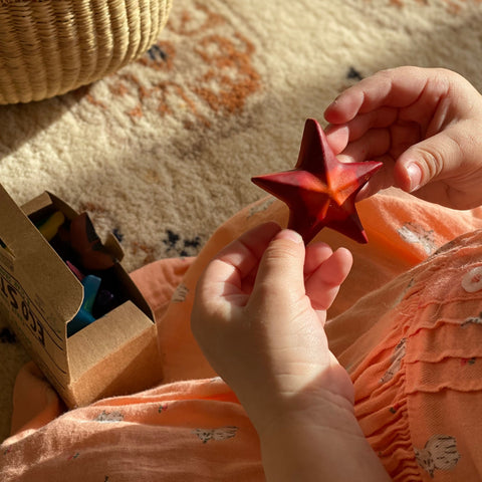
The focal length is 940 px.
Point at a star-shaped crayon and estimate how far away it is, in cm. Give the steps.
Position in the image: (320, 188)
Opposite edges: (304, 125), (359, 242)
Apparent span = √((359 - 304)² + (242 - 125)²) = 129 px
Physical span ≈ 4.9 cm
Depth = focal length × physical span / apparent span = 940 × 4.9 / 129 = 35.7 cm
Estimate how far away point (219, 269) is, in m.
0.362
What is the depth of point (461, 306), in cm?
35.1
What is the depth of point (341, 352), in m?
0.407
